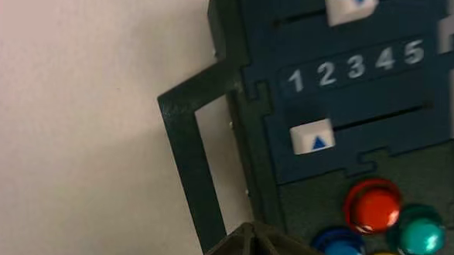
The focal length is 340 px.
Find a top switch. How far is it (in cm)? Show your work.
Position in the image: (351, 4)
Edge pixels: (326, 7), (374, 7)
Span in the image = 374 − 326 = 48 px
Real span ≈ 2.2 cm
Depth = focal length × real span / span in the image = 340 × 2.2 / 48 = 15.6 cm
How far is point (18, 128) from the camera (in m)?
0.244
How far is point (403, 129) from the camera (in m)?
0.179
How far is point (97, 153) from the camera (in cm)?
25.4
